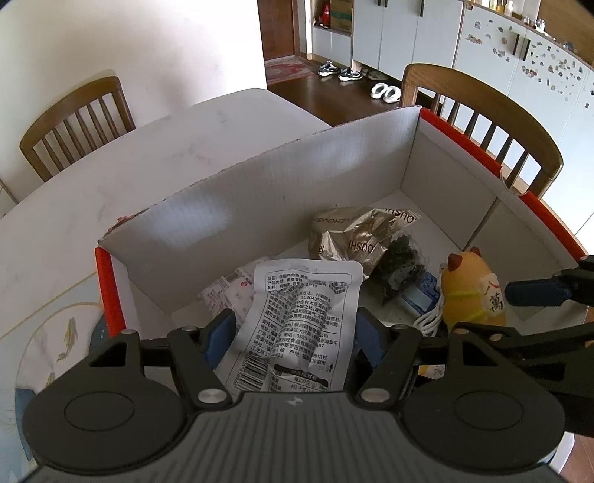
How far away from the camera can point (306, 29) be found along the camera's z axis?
210.9cm

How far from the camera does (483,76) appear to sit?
1.053 metres

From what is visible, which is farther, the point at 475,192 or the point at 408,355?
the point at 475,192

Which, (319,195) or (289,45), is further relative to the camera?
(289,45)

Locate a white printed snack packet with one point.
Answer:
(297,304)

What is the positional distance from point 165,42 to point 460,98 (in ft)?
3.319

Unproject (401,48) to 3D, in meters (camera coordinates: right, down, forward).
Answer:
(0.670, -1.248, 1.305)

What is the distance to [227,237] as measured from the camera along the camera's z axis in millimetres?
213

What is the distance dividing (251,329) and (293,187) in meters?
0.121

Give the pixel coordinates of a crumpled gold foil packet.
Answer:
[353, 237]

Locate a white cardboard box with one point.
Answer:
(259, 193)

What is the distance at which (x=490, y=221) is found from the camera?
8.19 inches

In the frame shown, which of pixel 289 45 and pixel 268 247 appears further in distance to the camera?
pixel 289 45

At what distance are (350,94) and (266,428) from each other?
2.319m

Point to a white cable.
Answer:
(430, 316)

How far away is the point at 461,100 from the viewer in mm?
493

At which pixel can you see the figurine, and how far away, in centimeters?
(467, 293), 17.5 centimeters

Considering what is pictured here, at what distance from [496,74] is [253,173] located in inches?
65.06

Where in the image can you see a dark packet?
[401,268]

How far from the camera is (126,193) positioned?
1.113 ft

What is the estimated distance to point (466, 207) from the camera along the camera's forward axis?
8.92 inches

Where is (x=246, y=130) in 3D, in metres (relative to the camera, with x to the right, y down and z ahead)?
(-0.074, -0.181, 0.397)

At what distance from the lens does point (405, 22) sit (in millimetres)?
1145
